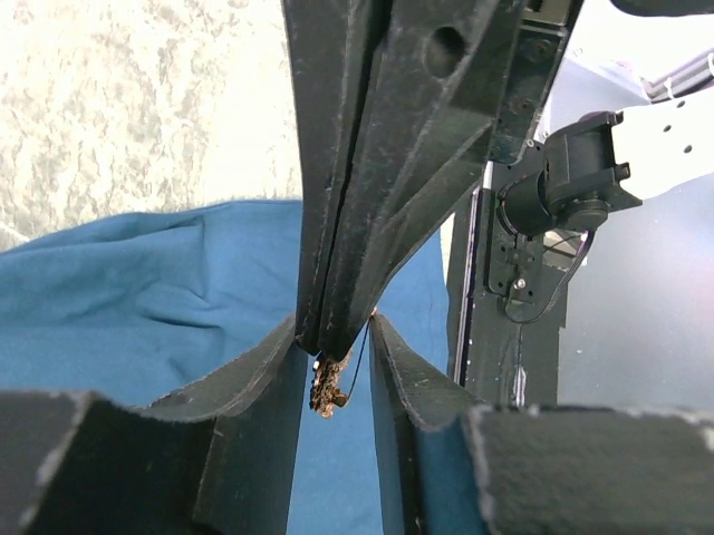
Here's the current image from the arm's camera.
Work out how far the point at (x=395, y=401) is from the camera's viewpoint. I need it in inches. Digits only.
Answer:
3.1
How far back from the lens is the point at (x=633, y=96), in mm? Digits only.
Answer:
620
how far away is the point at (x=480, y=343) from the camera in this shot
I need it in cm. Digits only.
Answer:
44.4
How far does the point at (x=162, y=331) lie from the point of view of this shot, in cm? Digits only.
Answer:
31.1
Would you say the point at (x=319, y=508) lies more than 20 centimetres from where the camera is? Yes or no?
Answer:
Yes.
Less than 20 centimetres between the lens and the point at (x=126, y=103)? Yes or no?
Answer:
No.
